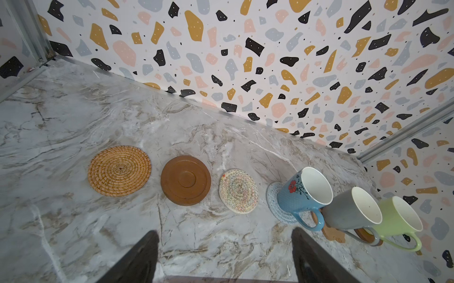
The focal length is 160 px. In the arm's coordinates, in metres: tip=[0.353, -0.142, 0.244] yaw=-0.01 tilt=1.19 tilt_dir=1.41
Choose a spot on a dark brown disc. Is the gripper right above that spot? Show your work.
Dark brown disc: at (186, 179)
Where the gripper would land: (170, 274)
Offset right in the picture ≈ -0.001 m
Offset up in the picture ≈ 0.158 m
Picture right, in the arm's axes = (cos(yaw), sin(yaw)) = (cos(-0.01), sin(-0.01)) = (1.000, -0.010)
Picture up, in the arm's axes = (-sin(yaw), cos(yaw)) = (0.010, 1.000)
Move = offset right · picture right + offset up · picture up = -0.001 · (1.000, -0.010) + 0.158 · (0.010, 1.000) = (0.001, 0.158) m
Goal = tip + move = (0.353, -0.142) + (0.001, 0.158) = (0.354, 0.016) m
Distance to move = √(0.001² + 0.158²) = 0.158 m
Lined up (within 0.02 m)? 0.158 ≥ 0.02, so no
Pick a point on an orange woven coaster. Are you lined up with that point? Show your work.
Orange woven coaster: at (120, 170)
Where the gripper would land: (170, 274)
Offset right in the picture ≈ -0.132 m
Offset up in the picture ≈ 0.154 m
Picture right, in the arm's axes = (cos(yaw), sin(yaw)) = (cos(-0.01), sin(-0.01)) = (1.000, -0.010)
Picture up, in the arm's axes = (-sin(yaw), cos(yaw)) = (0.010, 1.000)
Move = offset right · picture right + offset up · picture up = -0.132 · (1.000, -0.010) + 0.154 · (0.010, 1.000) = (-0.130, 0.155) m
Goal = tip + move = (0.353, -0.142) + (-0.130, 0.155) = (0.223, 0.013) m
Distance to move = √((-0.130)² + 0.155²) = 0.202 m
Lined up (within 0.02 m)? 0.202 ≥ 0.02, so no
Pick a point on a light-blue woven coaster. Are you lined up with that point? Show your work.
Light-blue woven coaster: at (273, 198)
Where the gripper would land: (170, 274)
Offset right in the picture ≈ 0.227 m
Offset up in the picture ≈ 0.151 m
Picture right, in the arm's axes = (cos(yaw), sin(yaw)) = (cos(-0.01), sin(-0.01)) = (1.000, -0.010)
Picture up, in the arm's axes = (-sin(yaw), cos(yaw)) = (0.010, 1.000)
Move = offset right · picture right + offset up · picture up = 0.227 · (1.000, -0.010) + 0.151 · (0.010, 1.000) = (0.229, 0.149) m
Goal = tip + move = (0.353, -0.142) + (0.229, 0.149) = (0.582, 0.007) m
Distance to move = √(0.229² + 0.149²) = 0.273 m
Lined up (within 0.02 m)? 0.273 ≥ 0.02, so no
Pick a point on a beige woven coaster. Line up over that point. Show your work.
Beige woven coaster: at (239, 191)
Where the gripper would land: (170, 274)
Offset right in the picture ≈ 0.129 m
Offset up in the picture ≈ 0.153 m
Picture right, in the arm's axes = (cos(yaw), sin(yaw)) = (cos(-0.01), sin(-0.01)) = (1.000, -0.010)
Picture up, in the arm's axes = (-sin(yaw), cos(yaw)) = (0.010, 1.000)
Move = offset right · picture right + offset up · picture up = 0.129 · (1.000, -0.010) + 0.153 · (0.010, 1.000) = (0.131, 0.152) m
Goal = tip + move = (0.353, -0.142) + (0.131, 0.152) = (0.484, 0.010) m
Distance to move = √(0.131² + 0.152²) = 0.201 m
Lined up before the move (within 0.02 m)? 0.201 ≥ 0.02, so no
